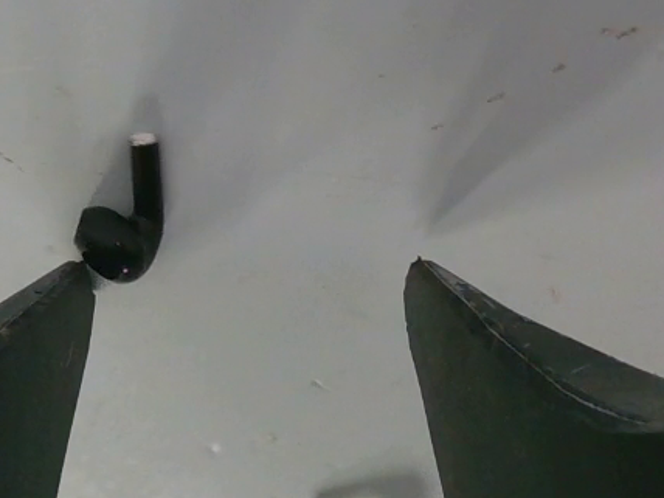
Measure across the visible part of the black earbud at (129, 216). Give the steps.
Real span ≈ 2.8 cm
Endpoints: (94, 272), (160, 170)
Span in the image = √((160 − 94)² + (272 − 170)²) = 121 px
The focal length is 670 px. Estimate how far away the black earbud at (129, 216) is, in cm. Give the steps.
Distance = focal length × real span / span in the image = 670 × 2.8 / 121 = 15.5 cm
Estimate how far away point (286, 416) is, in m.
0.175
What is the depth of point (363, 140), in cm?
14.8
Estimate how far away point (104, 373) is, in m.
0.163
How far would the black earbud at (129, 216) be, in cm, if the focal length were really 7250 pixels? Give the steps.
Distance = focal length × real span / span in the image = 7250 × 2.8 / 121 = 167.8 cm
